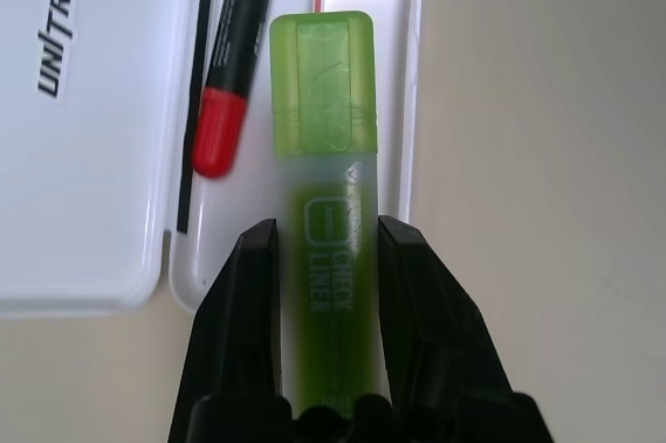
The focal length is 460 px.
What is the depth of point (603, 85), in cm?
16.8
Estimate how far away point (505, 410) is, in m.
0.061
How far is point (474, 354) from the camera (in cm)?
7.5
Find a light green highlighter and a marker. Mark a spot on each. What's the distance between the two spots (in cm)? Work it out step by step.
Light green highlighter: at (321, 52), depth ≈ 10.9 cm
Marker: at (233, 36), depth ≈ 17.4 cm
Difference in the image plane ≈ 4.1 cm
Depth difference = 17.4 − 10.9 = 6.5 cm
Distance = √(difference in the image plane² + depth difference²) = √(4.1² + 6.5²) = 7.7 cm
